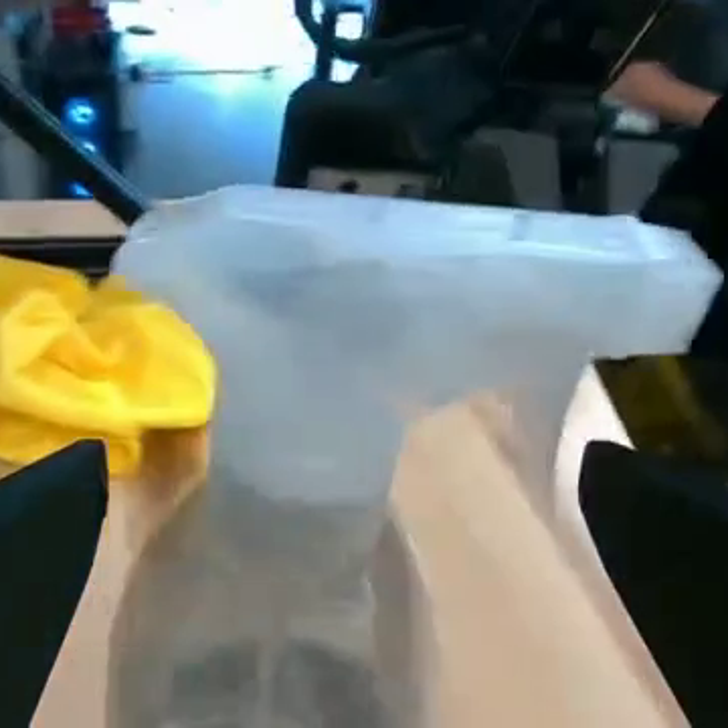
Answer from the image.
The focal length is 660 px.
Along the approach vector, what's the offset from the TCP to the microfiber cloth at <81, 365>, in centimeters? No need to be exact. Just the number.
27
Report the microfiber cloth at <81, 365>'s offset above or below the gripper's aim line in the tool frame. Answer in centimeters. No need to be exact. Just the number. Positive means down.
8
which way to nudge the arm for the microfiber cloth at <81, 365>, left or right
left
